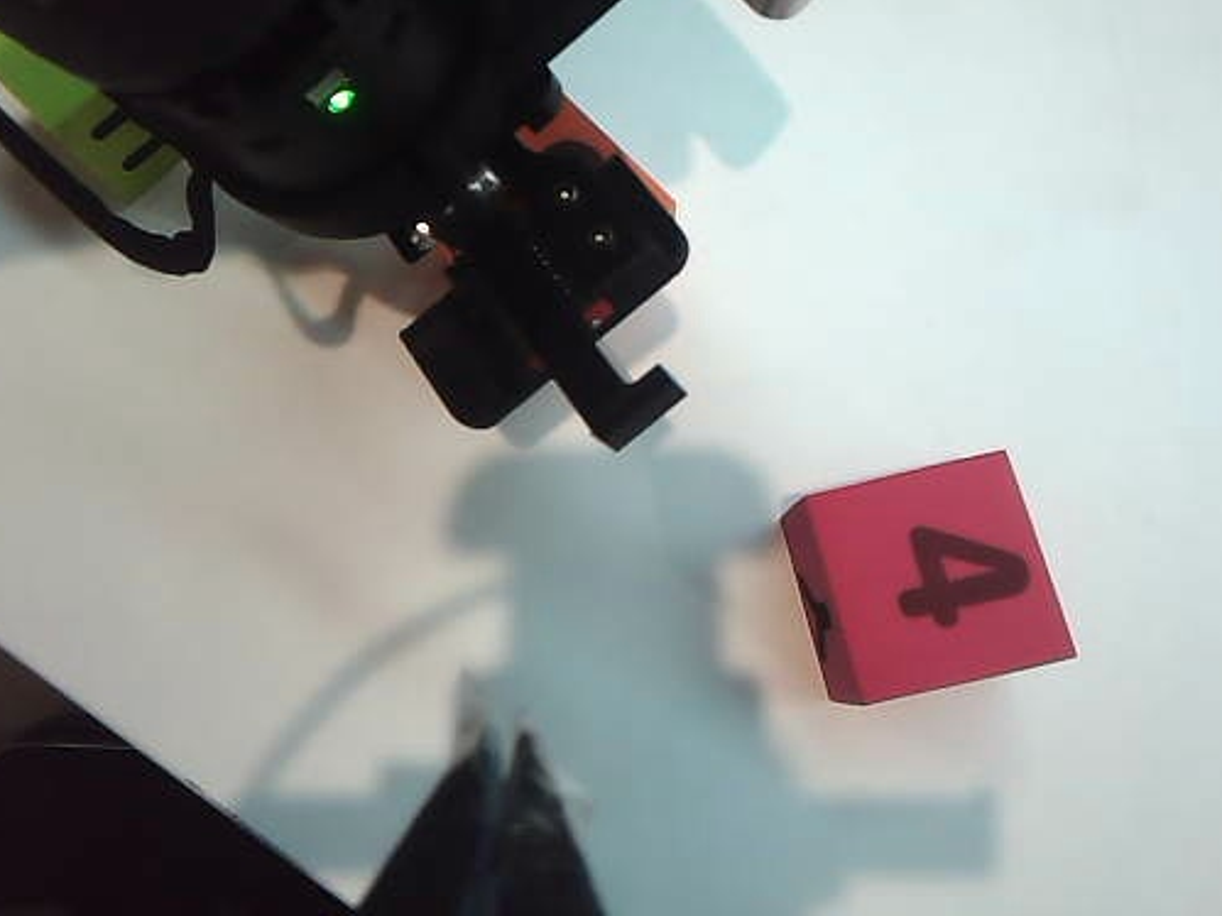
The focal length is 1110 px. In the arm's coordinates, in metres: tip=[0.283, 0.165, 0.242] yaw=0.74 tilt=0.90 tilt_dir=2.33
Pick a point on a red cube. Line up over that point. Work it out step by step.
Red cube: pixel (926, 591)
Going straight down, the gripper lands at: (594, 737)
Error right in the image ≈ 0.079 m
Error up in the image ≈ 0.035 m
Image right, in the arm's axes = (cos(yaw), sin(yaw)) = (cos(0.74), sin(0.74)) = (0.738, 0.674)
Image up, in the arm's axes = (-sin(yaw), cos(yaw)) = (-0.674, 0.738)
Move = error right * image right + error up * image up = 0.079 * (0.738, 0.674) + 0.035 * (-0.674, 0.738) = (0.035, 0.079) m
Goal = tip + move = (0.283, 0.165) + (0.035, 0.079) = (0.318, 0.244) m
Distance to move = sqrt(0.035^2 + 0.079^2) = 0.086 m
Lined up already (within 0.02 m)? 0.086 >= 0.02, so no
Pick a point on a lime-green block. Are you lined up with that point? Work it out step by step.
Lime-green block: pixel (111, 157)
Going straight down, the gripper lands at: (594, 737)
Error right in the image ≈ -0.145 m
Error up in the image ≈ 0.157 m
Image right, in the arm's axes = (cos(yaw), sin(yaw)) = (cos(0.74), sin(0.74)) = (0.738, 0.674)
Image up, in the arm's axes = (-sin(yaw), cos(yaw)) = (-0.674, 0.738)
Move = error right * image right + error up * image up = -0.145 * (0.738, 0.674) + 0.157 * (-0.674, 0.738) = (-0.213, 0.018) m
Goal = tip + move = (0.283, 0.165) + (-0.213, 0.018) = (0.070, 0.183) m
Distance to move = sqrt((-0.213)^2 + 0.018^2) = 0.214 m
Lined up (within 0.02 m)? 0.214 >= 0.02, so no
